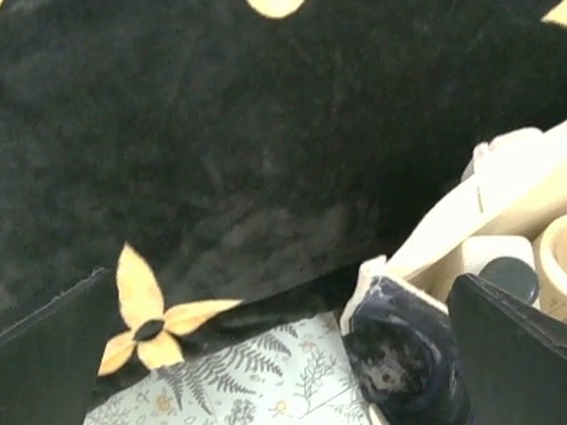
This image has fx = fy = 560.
how far between the point at 326,352 and the point at 389,277
(A) 14.9 cm
(B) 29.8 cm
(C) 7.4 cm
(D) 3.7 cm
B
The point at 389,277 is how far from the camera?
(A) 22.8 cm
(B) 14.7 cm
A
Less than 20 cm between the lens and the point at 544,371?
(A) Yes
(B) No
A
Which of the point at 326,352 or the point at 48,211 is the shorter distance from the camera?
(A) the point at 48,211
(B) the point at 326,352
A
Estimate the distance that separates the point at 52,353 and the point at 544,371.
(A) 17.8 cm
(B) 9.4 cm
B
